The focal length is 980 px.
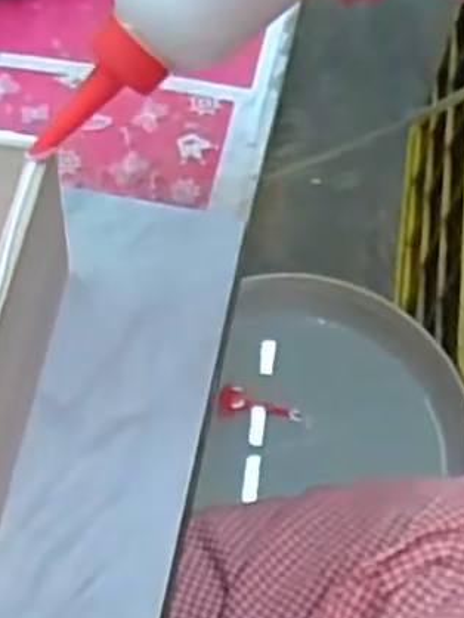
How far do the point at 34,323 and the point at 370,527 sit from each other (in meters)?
0.184

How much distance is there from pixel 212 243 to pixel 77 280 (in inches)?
2.48

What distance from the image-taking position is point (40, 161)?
0.346 metres

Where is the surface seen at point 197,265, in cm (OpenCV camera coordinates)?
(-1.6, -1.9, 43.3)

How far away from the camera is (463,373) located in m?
0.851

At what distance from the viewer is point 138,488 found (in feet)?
1.248

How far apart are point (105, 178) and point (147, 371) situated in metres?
0.114

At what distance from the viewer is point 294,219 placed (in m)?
1.301

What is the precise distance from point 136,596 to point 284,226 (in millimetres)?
975

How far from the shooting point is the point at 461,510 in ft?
1.464

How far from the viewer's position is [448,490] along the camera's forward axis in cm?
46.9

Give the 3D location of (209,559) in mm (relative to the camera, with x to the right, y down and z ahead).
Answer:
(-11, 117, 458)

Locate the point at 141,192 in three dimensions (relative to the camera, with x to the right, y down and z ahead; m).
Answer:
(-0.044, -0.055, 0.465)

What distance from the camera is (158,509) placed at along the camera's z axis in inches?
14.90

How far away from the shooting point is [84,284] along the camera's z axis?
0.423m

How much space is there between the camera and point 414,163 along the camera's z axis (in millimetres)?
1287
